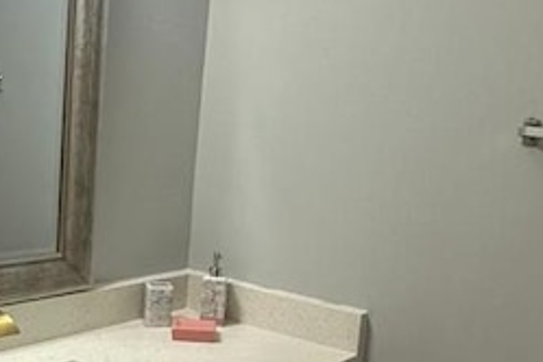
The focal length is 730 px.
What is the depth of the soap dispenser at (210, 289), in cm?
186.9
